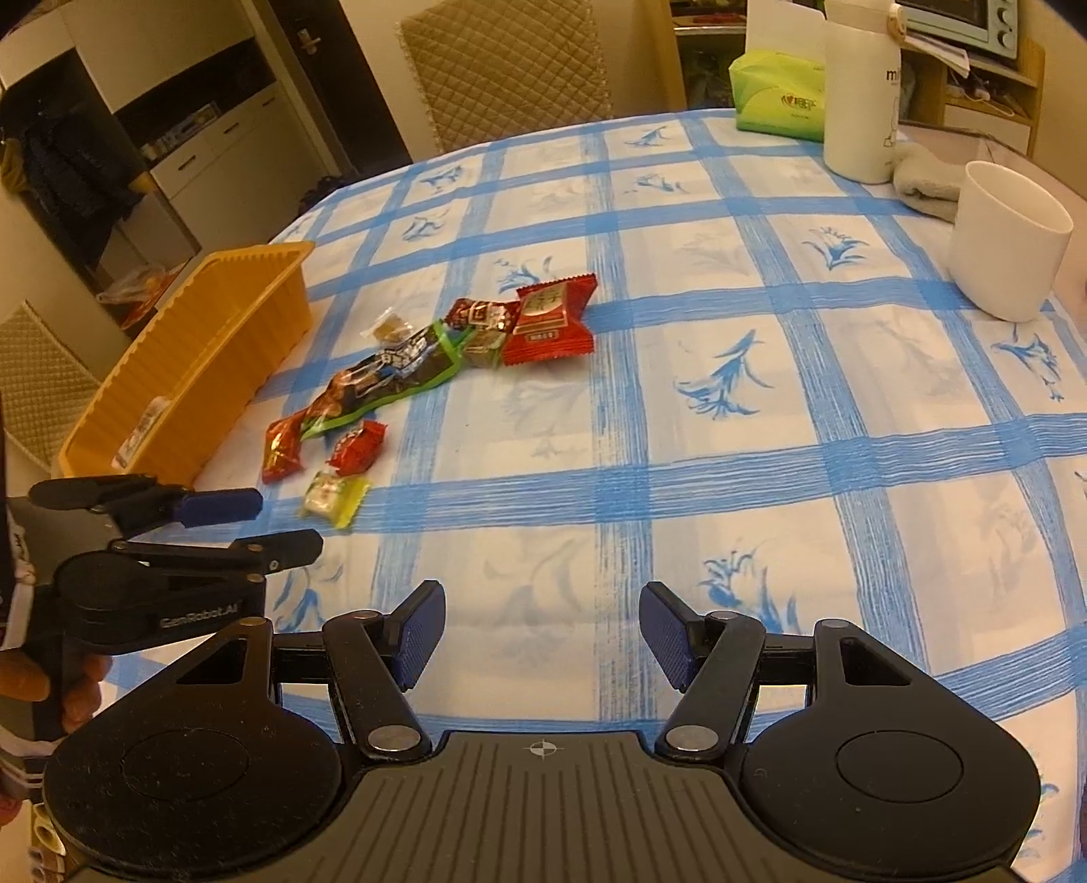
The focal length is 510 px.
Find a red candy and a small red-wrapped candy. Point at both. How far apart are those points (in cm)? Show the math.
Red candy: at (549, 329), depth: about 26.3 cm
Small red-wrapped candy: at (357, 452), depth: about 26.7 cm
Gap in the image plane: about 12.4 cm
Depth gap = 26.7 - 26.3 = 0.4 cm
Distance = sqrt(gap in the image plane^2 + depth gap^2) = sqrt(12.4^2 + 0.4^2) = 12.4 cm
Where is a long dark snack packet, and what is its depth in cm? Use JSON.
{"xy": [416, 366], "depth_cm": 28.8}
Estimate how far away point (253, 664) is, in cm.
6.7
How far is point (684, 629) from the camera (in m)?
0.095
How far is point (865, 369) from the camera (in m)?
0.226
